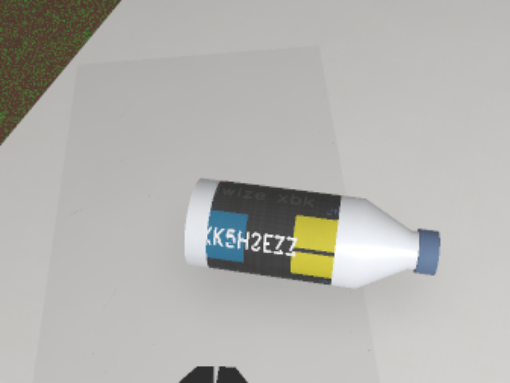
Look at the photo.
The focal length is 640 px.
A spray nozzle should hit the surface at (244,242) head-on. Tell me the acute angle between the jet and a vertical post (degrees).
48°.
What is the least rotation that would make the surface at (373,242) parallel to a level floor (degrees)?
38°.
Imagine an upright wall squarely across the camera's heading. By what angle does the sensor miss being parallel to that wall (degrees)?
56°.
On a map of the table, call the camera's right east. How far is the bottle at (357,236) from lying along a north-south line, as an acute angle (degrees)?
76°.
